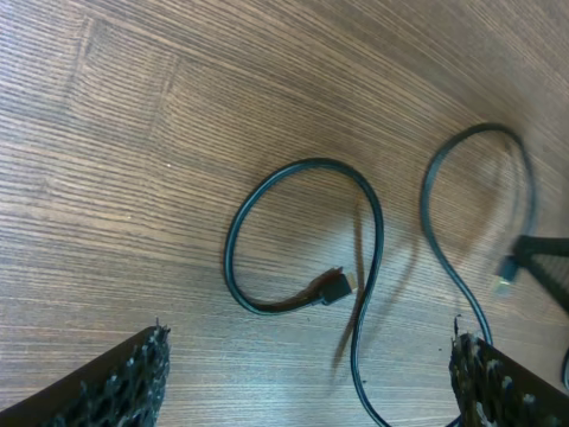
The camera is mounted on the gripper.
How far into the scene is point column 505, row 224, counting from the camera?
About 32.9cm.
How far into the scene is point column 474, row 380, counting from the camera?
About 8.1cm.
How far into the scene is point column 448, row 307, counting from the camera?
About 32.8cm.
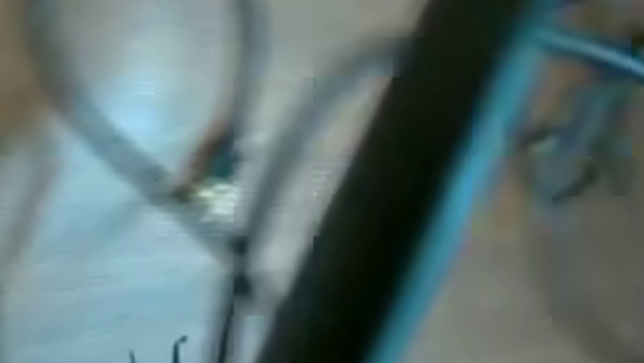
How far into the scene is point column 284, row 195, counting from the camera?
About 37.5cm.
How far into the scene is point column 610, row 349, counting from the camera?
About 74.5cm.
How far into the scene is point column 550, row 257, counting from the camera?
About 61.5cm.
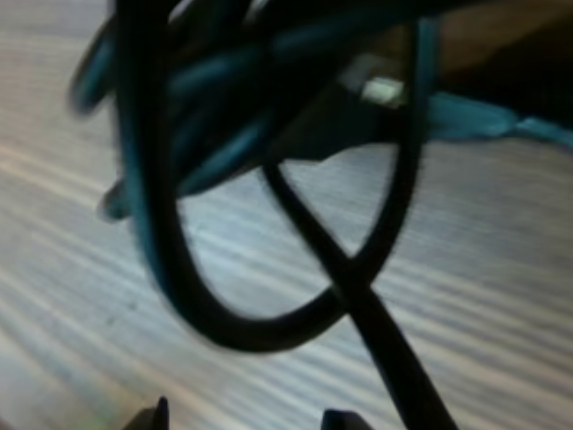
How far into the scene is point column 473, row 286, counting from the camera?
About 15.3cm.
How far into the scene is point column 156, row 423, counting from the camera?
About 8.4cm.
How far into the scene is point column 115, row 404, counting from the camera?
About 27.1cm.
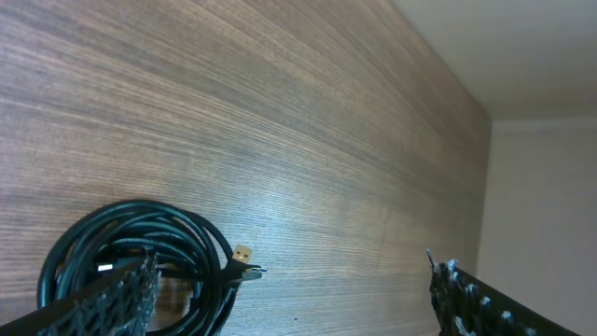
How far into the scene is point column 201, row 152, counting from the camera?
About 24.4cm.
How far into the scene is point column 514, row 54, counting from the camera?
About 50.6cm.
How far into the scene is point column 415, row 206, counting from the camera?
About 50.3cm.
